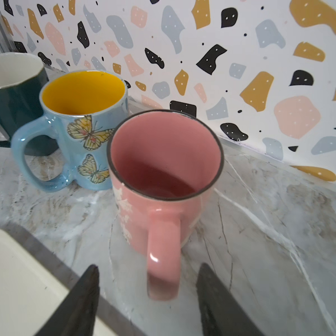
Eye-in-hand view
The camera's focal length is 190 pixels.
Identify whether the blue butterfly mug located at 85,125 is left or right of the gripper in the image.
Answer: left
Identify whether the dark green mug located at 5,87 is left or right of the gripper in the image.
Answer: left
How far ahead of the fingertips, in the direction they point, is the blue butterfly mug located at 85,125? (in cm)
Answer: around 10.7 cm
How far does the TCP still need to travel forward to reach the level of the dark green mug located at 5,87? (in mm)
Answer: around 148 mm
